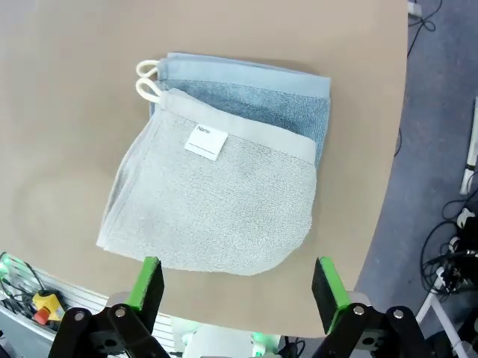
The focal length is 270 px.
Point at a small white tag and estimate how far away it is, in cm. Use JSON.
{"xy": [206, 142], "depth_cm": 22.5}
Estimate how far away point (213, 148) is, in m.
0.22
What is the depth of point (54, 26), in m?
0.25
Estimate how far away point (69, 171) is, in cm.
31.2
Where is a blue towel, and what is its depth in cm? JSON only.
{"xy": [262, 92], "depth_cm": 23.4}
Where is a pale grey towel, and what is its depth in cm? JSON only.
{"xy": [212, 201], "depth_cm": 22.3}
